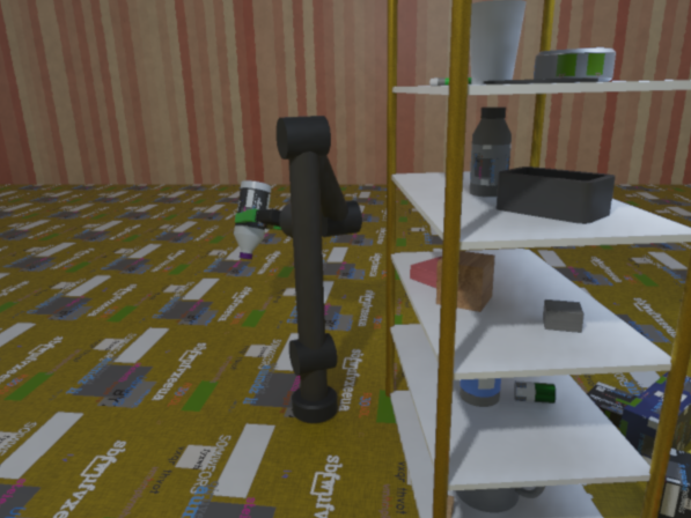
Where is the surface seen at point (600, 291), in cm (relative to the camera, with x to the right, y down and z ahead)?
(69.4, 9.0, 145.1)

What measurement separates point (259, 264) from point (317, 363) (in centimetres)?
90.5

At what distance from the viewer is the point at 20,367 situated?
43.72 inches

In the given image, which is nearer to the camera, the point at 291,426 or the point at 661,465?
the point at 661,465

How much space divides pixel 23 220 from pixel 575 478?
2.565 metres

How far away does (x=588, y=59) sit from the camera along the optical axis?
57.5 cm

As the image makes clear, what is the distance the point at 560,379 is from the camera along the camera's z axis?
76.0 centimetres

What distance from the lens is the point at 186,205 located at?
2.662m

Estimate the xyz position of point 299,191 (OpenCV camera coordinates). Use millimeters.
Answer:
(-70, -102, 796)

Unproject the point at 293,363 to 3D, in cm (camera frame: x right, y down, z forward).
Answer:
(-8.9, 17.9, 90.2)

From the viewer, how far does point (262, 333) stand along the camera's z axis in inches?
48.94

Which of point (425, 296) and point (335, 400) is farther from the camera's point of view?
point (335, 400)

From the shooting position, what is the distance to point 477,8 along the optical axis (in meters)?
0.652

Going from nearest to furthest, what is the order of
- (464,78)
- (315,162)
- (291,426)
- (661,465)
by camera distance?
(464,78) < (661,465) < (315,162) < (291,426)

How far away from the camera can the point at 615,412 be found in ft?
2.882

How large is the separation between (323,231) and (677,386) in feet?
1.948

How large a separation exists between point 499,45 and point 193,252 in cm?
144.3

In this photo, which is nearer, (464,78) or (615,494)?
(464,78)

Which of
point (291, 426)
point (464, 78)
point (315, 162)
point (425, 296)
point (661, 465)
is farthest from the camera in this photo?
point (291, 426)

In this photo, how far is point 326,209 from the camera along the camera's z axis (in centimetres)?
91.1

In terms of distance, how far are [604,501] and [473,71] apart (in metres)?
0.607

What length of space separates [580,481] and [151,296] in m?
1.219

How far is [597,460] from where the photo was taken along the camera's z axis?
596 mm
